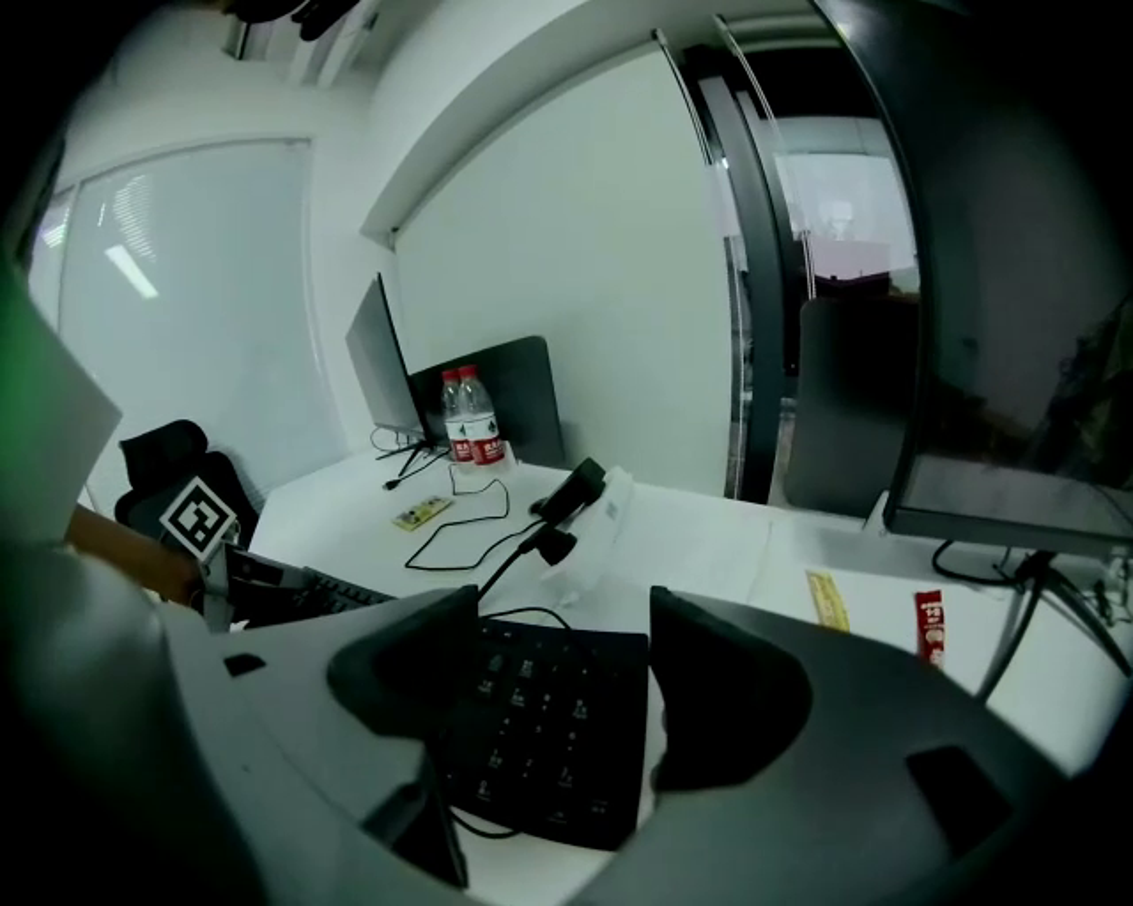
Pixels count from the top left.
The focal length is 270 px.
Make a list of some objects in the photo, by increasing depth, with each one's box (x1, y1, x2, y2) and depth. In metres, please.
- plastic water bottle: [459, 365, 505, 465]; 0.480 m
- plastic water bottle: [443, 370, 473, 464]; 0.503 m
- black computer monitor: [347, 274, 444, 446]; 0.545 m

